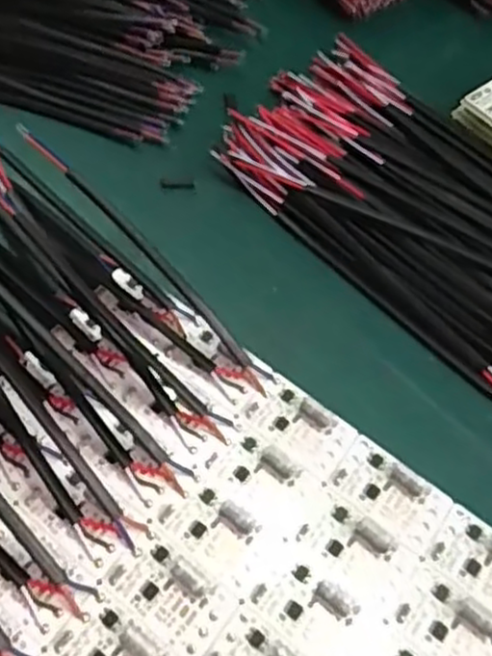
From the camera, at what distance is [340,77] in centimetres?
38.6

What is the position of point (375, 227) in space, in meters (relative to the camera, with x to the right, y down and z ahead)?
(0.057, -0.045, 0.335)

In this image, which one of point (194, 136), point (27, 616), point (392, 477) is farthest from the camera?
point (194, 136)

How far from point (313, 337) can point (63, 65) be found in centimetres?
19.1

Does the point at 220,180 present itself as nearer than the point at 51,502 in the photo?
No

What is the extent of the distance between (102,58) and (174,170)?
7.7 cm

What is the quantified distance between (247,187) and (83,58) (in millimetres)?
115

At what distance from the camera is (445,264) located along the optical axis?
0.329 metres

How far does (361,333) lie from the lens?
0.316 m

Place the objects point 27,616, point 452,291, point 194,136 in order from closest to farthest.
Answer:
point 27,616 < point 452,291 < point 194,136

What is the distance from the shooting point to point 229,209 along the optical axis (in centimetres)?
34.3

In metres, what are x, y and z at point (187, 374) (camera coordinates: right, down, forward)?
(-0.023, 0.018, 0.296)

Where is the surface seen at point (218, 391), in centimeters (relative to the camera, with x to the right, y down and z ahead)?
(-1.1, 2.4, 29.5)

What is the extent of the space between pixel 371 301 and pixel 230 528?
0.113m

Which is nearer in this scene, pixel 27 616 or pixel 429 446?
pixel 27 616

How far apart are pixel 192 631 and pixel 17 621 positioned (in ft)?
0.184

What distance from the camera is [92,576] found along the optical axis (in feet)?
0.845

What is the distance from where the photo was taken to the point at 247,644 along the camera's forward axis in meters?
0.253

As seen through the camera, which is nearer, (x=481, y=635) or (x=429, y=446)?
(x=481, y=635)

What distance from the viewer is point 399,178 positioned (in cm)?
34.8

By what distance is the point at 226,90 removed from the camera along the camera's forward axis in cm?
37.7

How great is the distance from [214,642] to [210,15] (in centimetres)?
30.8

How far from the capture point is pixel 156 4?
38.4cm
